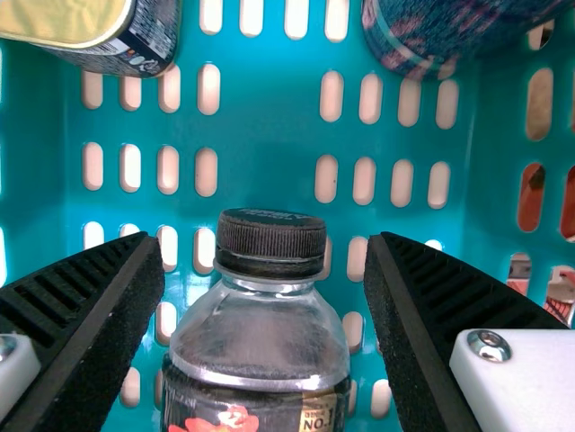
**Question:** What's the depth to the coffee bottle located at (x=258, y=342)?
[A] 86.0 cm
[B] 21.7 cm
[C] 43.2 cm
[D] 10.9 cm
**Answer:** D

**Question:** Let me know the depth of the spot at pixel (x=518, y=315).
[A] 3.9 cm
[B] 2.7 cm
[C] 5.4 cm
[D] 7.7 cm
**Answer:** D

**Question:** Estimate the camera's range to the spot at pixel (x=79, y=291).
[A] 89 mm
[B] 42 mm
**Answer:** A

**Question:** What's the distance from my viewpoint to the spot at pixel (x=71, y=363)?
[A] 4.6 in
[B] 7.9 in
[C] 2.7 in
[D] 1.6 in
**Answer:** C

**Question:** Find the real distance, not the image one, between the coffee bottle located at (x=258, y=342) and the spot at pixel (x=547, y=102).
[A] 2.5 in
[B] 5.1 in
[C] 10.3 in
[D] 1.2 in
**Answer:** B

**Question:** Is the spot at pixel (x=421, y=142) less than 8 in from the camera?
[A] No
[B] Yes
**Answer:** B

